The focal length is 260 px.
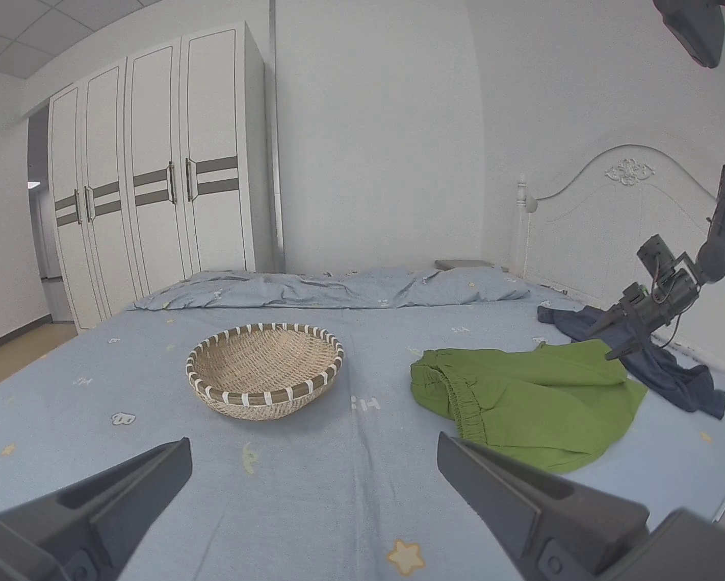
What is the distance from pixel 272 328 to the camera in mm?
546

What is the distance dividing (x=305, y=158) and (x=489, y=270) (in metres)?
1.395

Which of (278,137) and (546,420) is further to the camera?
(278,137)

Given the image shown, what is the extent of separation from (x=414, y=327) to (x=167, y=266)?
4.665ft

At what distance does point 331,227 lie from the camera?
1.890 meters

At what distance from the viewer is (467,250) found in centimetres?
204.7

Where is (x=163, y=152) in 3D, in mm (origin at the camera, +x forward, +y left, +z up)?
(1136, 1071, 809)

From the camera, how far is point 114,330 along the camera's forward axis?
626mm

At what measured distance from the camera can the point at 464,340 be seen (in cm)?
66.3

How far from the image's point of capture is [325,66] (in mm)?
1594

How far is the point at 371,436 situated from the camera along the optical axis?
1.119 feet

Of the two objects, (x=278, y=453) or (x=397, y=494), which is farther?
(x=278, y=453)

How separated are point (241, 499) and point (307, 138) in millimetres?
2001

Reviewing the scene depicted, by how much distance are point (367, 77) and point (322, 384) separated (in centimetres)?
212.5

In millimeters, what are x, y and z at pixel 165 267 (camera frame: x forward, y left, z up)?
(1296, 1150, 156)

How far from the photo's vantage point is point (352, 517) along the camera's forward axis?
0.219 meters

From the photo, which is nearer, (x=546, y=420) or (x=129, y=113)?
(x=546, y=420)

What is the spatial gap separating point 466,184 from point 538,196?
71.2 cm

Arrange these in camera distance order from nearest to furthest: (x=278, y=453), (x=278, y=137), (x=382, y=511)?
(x=382, y=511) → (x=278, y=453) → (x=278, y=137)

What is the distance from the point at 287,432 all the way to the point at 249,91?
169.7 cm

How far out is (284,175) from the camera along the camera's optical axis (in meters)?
1.750

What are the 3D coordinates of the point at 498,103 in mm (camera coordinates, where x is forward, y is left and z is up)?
(1540, -966, 1260)

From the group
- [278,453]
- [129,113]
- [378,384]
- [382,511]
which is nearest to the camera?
[382,511]
